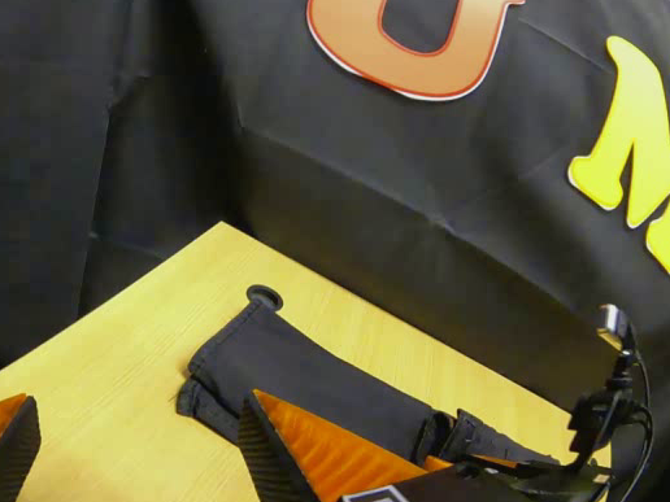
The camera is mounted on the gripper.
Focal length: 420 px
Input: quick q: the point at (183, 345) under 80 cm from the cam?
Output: yes
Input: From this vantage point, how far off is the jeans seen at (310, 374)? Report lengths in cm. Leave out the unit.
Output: 47.5
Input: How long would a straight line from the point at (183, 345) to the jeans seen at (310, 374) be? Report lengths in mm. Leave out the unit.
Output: 156
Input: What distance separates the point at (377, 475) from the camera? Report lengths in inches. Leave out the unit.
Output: 4.0
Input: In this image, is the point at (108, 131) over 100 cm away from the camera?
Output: no
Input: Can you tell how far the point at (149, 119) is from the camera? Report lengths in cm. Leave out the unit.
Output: 63.2
